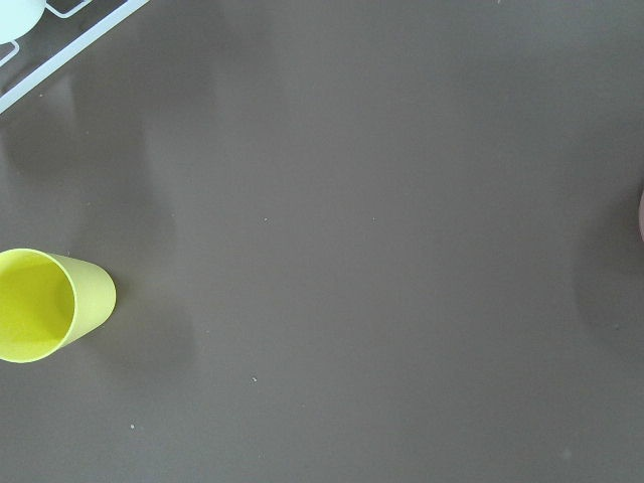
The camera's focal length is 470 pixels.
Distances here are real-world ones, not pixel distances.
direct distance the spot at <128, 384>–the spot at <416, 261>: 260 mm
the spot at <360, 175> z-depth: 391 mm
distance the spot at <235, 16> to the spot at <360, 175>: 172 mm
camera range to the spot at <416, 261>: 389 mm
depth of the spot at <396, 419>: 386 mm
depth at the spot at <418, 28>: 395 mm
the spot at <396, 419> ↔ the spot at <418, 28> distance: 327 mm
